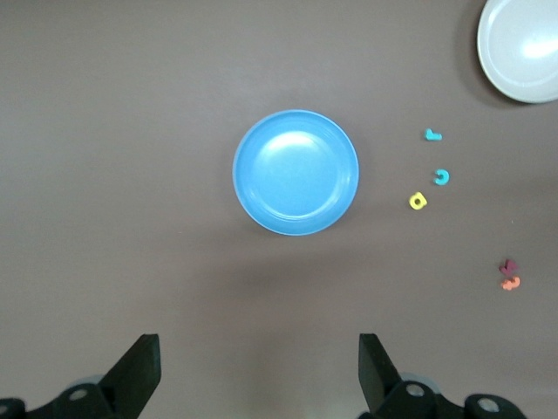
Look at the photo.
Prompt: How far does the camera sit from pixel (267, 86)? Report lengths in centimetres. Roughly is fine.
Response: roughly 53 centimetres

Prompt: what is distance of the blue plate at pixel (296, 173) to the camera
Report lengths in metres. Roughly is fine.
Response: roughly 0.55 metres

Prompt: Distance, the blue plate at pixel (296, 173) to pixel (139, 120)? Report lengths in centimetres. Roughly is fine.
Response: roughly 26 centimetres

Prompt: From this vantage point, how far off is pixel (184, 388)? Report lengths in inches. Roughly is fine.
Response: roughly 25 inches

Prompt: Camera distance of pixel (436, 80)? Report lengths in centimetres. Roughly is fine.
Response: roughly 54 centimetres

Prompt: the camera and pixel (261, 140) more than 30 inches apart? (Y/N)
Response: N

